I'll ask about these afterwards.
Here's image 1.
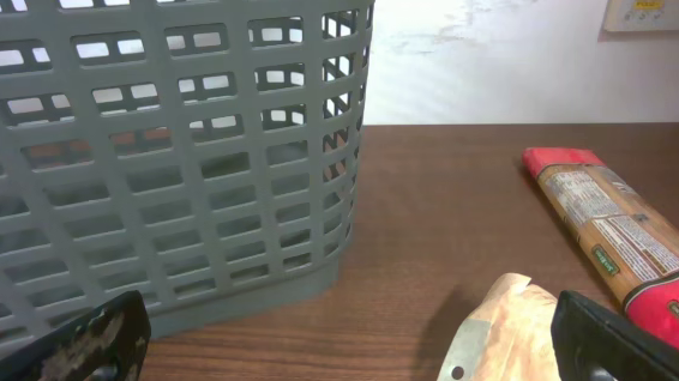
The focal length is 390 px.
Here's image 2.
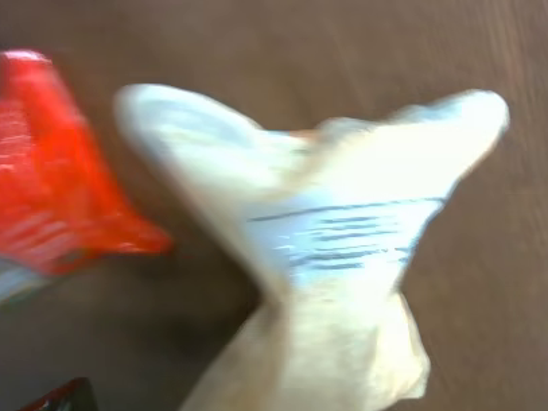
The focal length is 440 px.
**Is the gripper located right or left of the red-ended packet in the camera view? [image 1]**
left

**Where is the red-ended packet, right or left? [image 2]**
left

